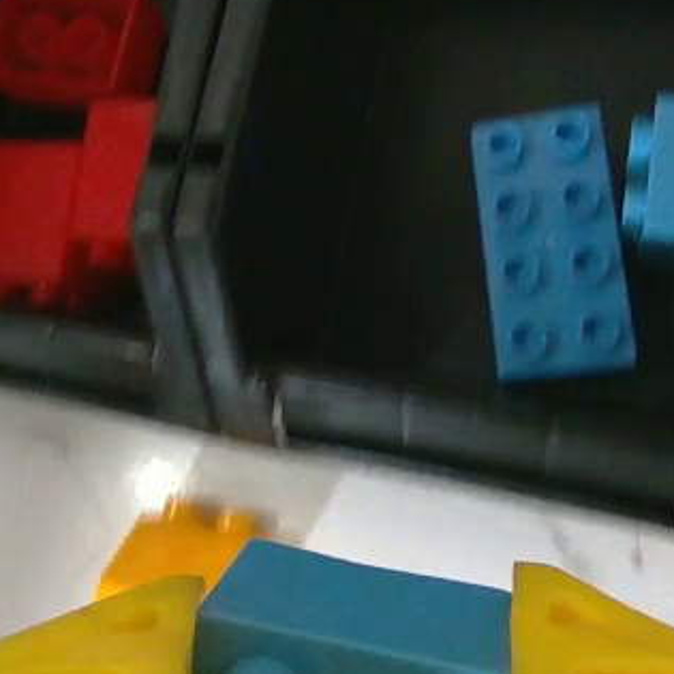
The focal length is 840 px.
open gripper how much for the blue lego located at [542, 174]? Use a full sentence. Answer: For the blue lego located at [542, 174], the width is 3.1 centimetres.
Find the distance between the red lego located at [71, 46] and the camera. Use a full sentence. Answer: The red lego located at [71, 46] is at a depth of 24.7 centimetres.
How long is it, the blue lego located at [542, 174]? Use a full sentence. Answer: The span of the blue lego located at [542, 174] along its longest direction is 6.4 centimetres.
